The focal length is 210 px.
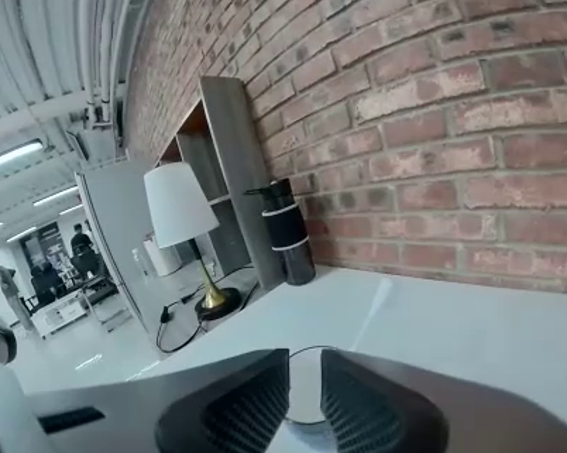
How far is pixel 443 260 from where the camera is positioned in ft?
1.07

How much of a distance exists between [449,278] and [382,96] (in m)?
0.35

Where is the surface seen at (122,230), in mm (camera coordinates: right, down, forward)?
(-1100, 8, 1293)

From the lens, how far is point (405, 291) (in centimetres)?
35.4

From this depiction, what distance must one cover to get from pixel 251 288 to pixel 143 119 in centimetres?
178.0

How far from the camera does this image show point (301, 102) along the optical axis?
0.45 metres

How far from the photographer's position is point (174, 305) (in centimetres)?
63.0

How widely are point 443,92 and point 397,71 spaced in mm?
85

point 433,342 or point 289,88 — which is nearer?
point 433,342

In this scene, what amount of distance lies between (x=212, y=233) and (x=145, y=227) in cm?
97.3

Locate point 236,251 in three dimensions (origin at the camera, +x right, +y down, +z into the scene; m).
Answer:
(-0.180, 0.095, 0.804)

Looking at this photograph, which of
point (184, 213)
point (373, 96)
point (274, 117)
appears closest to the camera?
point (373, 96)

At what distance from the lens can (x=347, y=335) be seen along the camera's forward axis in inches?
11.96

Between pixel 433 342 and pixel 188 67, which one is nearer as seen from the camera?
pixel 433 342

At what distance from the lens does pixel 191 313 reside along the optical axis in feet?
1.79

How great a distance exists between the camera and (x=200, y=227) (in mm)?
459

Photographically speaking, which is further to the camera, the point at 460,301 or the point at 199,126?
the point at 199,126

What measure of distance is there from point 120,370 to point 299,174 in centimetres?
227.0

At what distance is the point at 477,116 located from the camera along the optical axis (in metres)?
0.23

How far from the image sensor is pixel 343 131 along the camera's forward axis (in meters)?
0.41

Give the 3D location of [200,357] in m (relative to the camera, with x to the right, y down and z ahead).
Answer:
(-0.156, 0.237, 0.341)

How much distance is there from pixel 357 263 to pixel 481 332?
301 mm

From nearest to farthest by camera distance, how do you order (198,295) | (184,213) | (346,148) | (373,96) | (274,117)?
(373,96) → (346,148) → (184,213) → (274,117) → (198,295)
